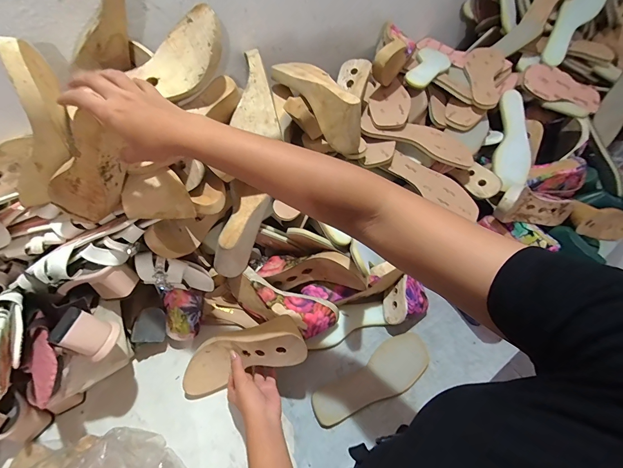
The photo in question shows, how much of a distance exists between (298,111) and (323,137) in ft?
0.319

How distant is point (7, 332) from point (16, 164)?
9.67 inches

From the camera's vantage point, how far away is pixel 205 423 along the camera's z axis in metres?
0.517

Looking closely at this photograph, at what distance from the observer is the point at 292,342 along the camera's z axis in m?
0.463

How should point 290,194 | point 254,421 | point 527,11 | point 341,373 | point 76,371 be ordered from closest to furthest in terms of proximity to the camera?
point 290,194 → point 254,421 → point 76,371 → point 341,373 → point 527,11

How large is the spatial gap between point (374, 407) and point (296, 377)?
14.5cm

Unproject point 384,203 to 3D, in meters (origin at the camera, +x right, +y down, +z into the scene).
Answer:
(0.068, -0.028, 0.291)

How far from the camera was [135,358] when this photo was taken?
1.866 ft

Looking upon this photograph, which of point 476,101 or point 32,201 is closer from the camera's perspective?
point 32,201

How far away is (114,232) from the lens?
0.449 metres

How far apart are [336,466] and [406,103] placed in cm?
67.6

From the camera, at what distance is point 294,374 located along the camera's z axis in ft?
1.853

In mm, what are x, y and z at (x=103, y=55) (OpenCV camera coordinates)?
(-281, -240, 421)

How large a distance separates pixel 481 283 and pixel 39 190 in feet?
1.863

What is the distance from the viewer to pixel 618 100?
2.668ft

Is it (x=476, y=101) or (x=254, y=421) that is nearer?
(x=254, y=421)

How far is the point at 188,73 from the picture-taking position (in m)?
0.444

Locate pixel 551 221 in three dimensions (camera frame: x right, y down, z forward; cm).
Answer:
(53.6, -2.8, 69.6)

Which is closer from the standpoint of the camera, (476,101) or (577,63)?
(476,101)

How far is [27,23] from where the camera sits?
398 millimetres

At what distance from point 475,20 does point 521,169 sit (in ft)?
1.593

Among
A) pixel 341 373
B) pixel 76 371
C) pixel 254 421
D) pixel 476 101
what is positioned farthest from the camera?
pixel 476 101

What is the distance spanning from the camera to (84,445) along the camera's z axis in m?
0.440
